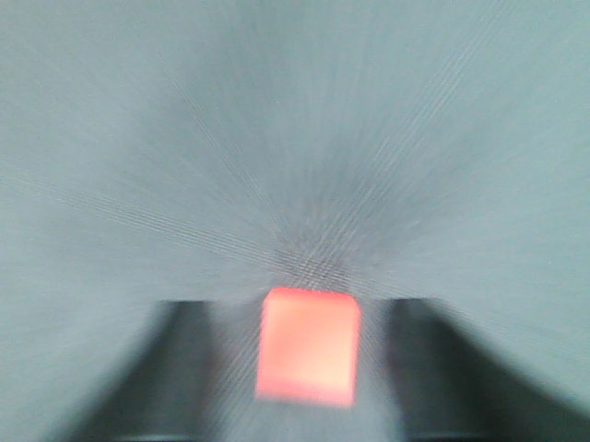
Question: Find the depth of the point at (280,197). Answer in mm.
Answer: I'd estimate 237 millimetres.

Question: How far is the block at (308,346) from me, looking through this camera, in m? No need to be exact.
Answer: Its depth is about 0.20 metres.

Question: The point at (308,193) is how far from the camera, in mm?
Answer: Its depth is about 238 millimetres.

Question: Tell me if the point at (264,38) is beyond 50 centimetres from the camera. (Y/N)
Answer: N

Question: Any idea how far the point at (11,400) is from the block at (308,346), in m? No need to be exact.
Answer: 0.15 metres or so.

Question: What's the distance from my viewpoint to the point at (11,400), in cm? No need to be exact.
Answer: Its depth is about 22 centimetres.

